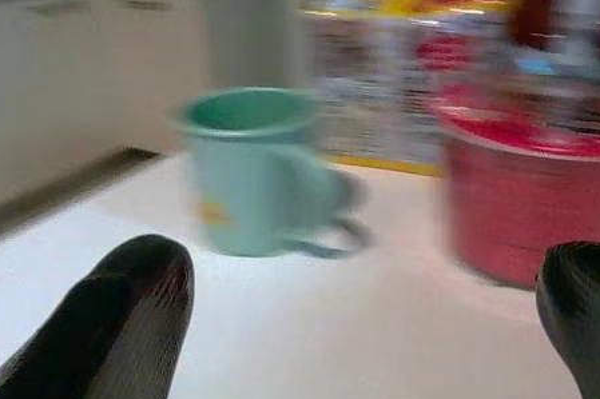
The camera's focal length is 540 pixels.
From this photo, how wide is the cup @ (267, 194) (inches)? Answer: 2.8 in wide.
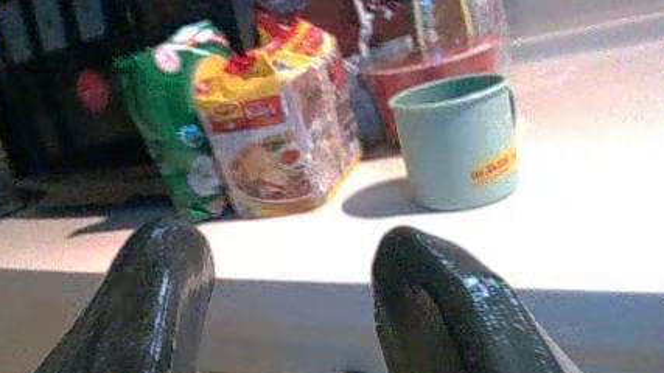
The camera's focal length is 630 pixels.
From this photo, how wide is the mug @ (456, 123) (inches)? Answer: 2.9 in wide.
